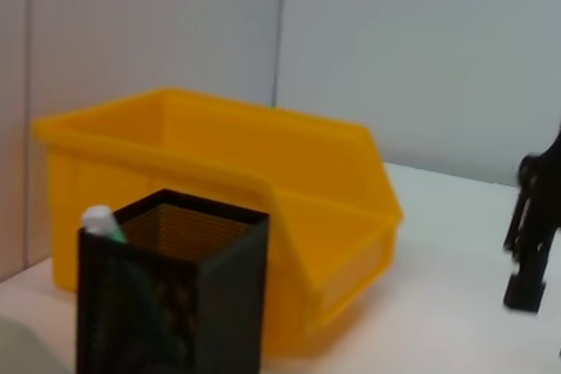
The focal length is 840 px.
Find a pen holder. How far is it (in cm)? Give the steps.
Pixel: (171, 301)
Endpoints: (78, 290), (265, 292)
Size in pixels = √((265 − 78)² + (292 − 290)²) = 187 px
Real size ≈ 9.7 cm
Depth = focal length × real size / size in pixels = 840 × 9.7 / 187 = 43.6 cm
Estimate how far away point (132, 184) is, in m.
0.528
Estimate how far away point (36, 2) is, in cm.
57.4
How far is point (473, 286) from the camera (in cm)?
63.6
